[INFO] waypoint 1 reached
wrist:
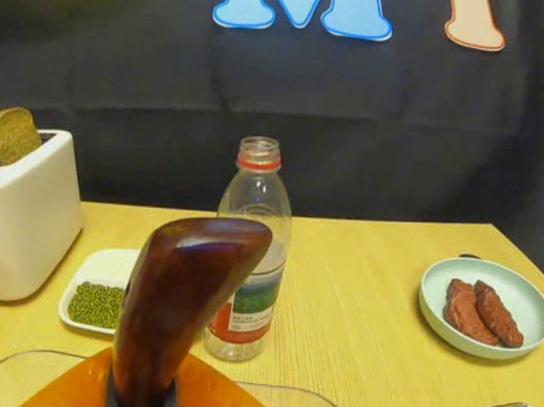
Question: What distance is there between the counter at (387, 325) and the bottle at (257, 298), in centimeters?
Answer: 19.3

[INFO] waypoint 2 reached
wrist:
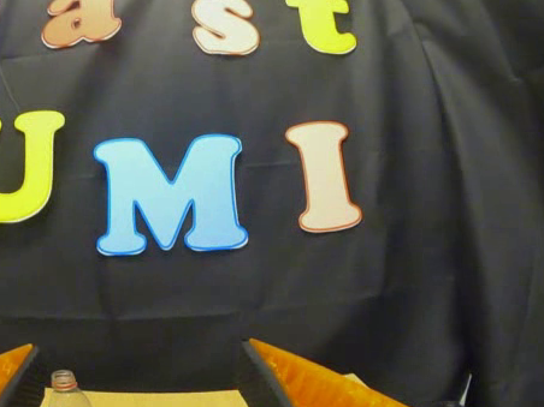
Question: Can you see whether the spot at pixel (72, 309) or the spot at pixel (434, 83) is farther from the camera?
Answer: spot at pixel (434, 83)

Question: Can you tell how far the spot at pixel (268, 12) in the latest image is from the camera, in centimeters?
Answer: 93.1

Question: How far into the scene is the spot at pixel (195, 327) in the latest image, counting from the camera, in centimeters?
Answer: 79.9

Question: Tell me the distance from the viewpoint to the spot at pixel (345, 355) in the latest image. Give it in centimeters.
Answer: 85.2

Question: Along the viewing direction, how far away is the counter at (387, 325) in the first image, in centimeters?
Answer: 40.4

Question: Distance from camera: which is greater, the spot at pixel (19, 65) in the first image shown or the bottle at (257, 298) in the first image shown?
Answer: spot at pixel (19, 65) in the first image shown

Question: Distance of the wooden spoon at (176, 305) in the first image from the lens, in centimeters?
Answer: 8.4

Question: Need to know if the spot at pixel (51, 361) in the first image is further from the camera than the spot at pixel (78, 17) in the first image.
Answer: no

